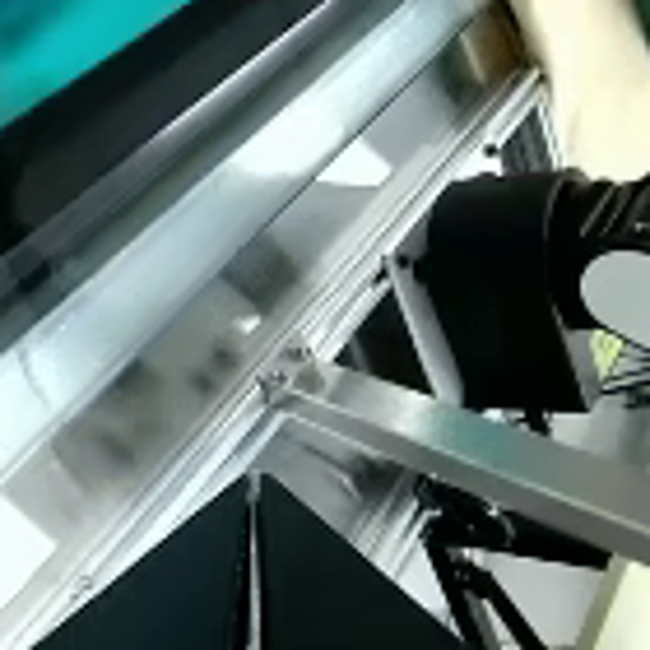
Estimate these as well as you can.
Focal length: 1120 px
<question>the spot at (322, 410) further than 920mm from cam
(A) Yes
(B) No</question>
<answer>B</answer>
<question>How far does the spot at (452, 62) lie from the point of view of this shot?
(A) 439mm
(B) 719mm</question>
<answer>B</answer>
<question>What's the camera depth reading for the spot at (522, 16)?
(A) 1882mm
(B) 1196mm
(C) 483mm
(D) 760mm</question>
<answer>D</answer>
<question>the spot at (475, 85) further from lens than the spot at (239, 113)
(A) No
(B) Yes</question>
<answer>B</answer>
